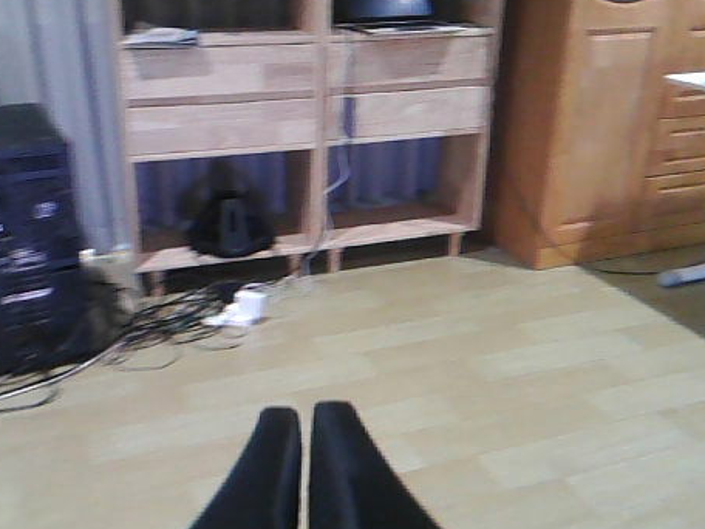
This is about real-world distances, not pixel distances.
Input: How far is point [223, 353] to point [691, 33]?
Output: 1.77 m.
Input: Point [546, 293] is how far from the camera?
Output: 2.20 m.
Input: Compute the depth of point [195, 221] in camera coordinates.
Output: 2.42 m.
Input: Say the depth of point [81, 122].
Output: 2.47 m.
